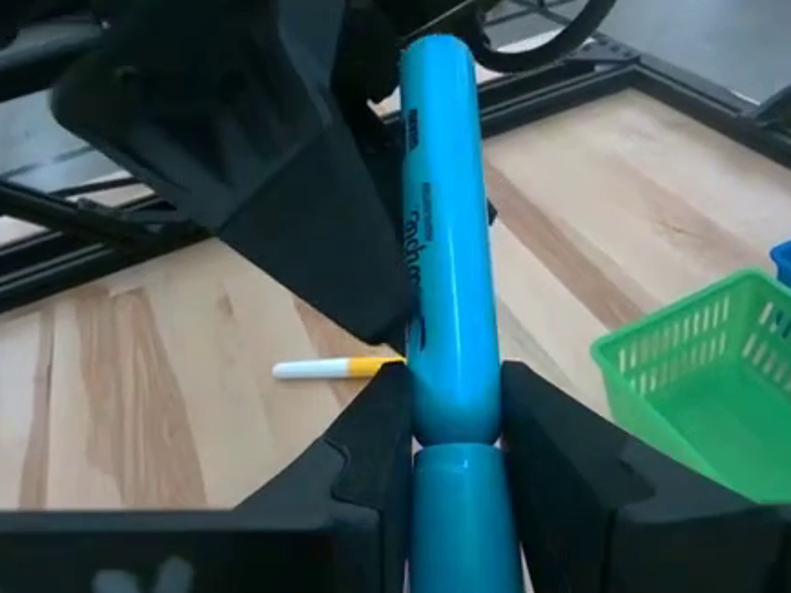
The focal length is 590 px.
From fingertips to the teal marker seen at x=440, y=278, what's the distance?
0.019 m
